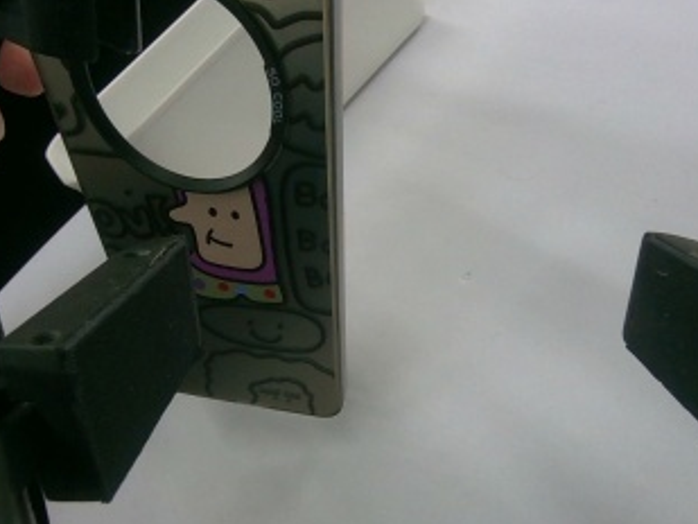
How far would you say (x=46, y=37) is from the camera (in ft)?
0.354

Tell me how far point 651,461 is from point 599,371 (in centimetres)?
3.5

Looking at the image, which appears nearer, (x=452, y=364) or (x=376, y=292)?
(x=452, y=364)

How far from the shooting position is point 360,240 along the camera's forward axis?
28.2cm

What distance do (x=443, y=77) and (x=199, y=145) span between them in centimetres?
16.6

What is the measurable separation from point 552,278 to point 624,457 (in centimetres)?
7.7

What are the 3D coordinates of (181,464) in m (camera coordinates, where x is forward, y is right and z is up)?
(0.257, -0.086, -0.105)

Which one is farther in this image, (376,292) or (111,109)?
(111,109)

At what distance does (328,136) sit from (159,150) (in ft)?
0.661

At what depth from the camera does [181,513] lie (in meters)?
0.239

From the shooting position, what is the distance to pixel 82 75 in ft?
0.428

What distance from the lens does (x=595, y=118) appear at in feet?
0.811

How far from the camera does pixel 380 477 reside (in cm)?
19.9

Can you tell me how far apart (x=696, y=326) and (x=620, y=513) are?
107 mm

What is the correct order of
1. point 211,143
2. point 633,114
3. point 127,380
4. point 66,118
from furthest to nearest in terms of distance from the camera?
point 211,143 > point 633,114 > point 66,118 > point 127,380

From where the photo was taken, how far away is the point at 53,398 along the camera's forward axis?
0.213 feet

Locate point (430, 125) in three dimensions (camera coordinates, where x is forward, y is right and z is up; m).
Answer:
(0.309, 0.052, 0.087)

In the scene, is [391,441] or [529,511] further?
[391,441]

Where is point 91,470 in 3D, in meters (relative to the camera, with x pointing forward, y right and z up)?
(0.069, -0.035, -0.029)

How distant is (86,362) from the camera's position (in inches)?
2.61

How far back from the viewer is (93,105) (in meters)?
0.135

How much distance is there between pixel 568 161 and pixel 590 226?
0.145 feet

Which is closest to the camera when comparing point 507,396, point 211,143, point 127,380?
point 127,380
